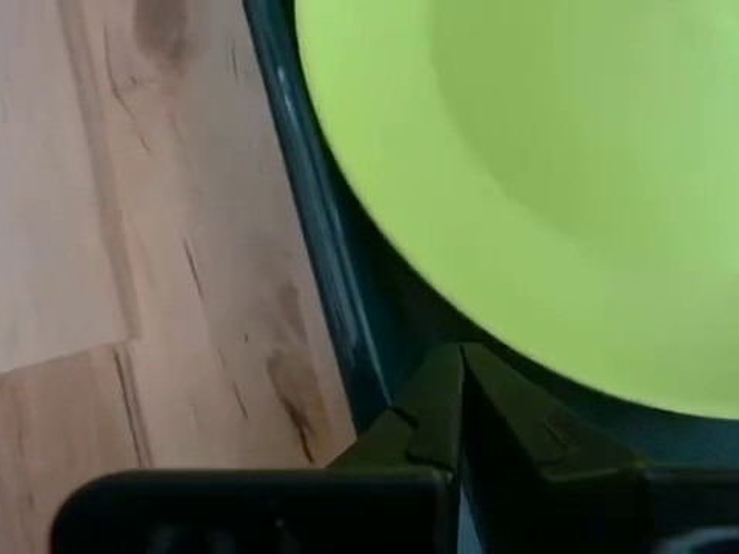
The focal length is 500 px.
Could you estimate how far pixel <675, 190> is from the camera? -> Roughly 14.2 cm
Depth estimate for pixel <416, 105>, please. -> Roughly 14.1 cm
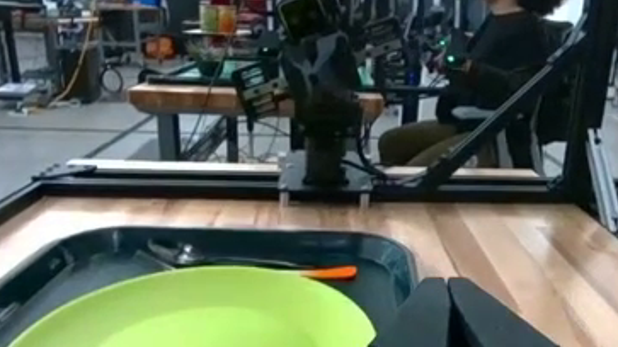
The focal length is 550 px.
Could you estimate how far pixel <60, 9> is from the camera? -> Roughly 523.0 cm
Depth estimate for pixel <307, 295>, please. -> Roughly 47.8 cm
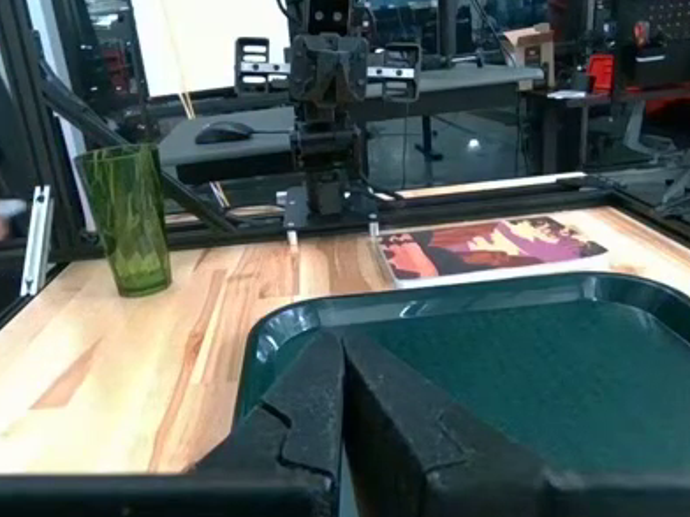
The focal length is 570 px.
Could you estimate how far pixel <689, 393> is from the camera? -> Roughly 40.1 cm
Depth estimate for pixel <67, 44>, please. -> Roughly 304.6 cm
